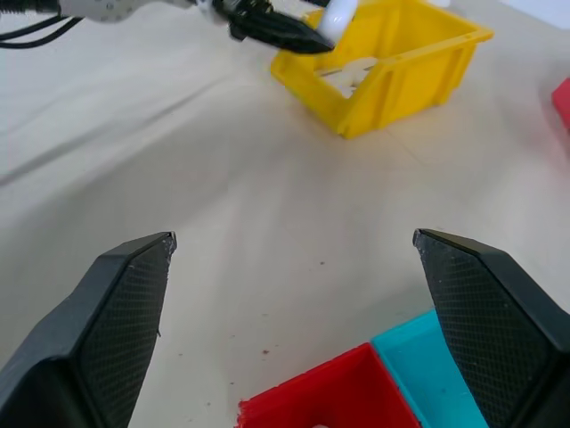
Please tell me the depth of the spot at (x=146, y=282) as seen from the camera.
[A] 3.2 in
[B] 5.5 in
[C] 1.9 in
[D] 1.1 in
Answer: A
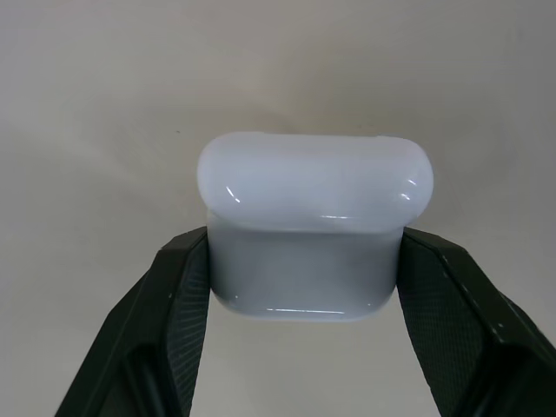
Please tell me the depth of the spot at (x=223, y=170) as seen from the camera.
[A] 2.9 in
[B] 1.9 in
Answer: A
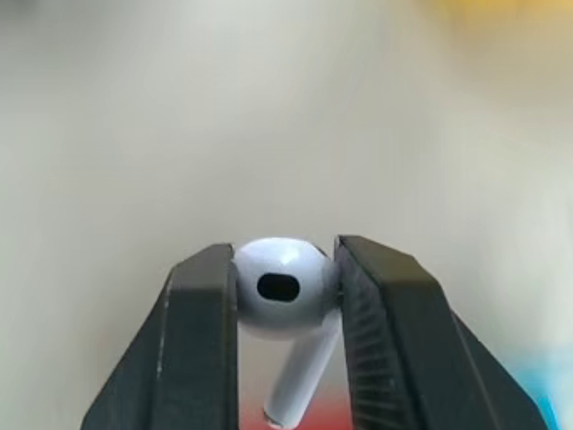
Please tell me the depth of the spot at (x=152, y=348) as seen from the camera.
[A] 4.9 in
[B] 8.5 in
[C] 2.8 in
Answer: C
